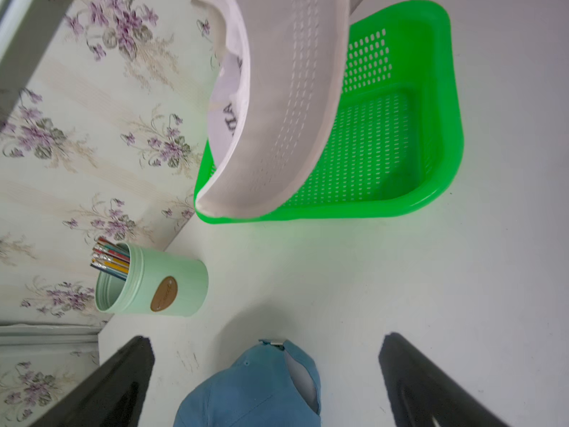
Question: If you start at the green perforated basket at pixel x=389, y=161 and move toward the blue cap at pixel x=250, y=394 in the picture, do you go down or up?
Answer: down

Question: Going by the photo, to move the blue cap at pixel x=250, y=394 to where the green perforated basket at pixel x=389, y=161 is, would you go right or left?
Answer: right

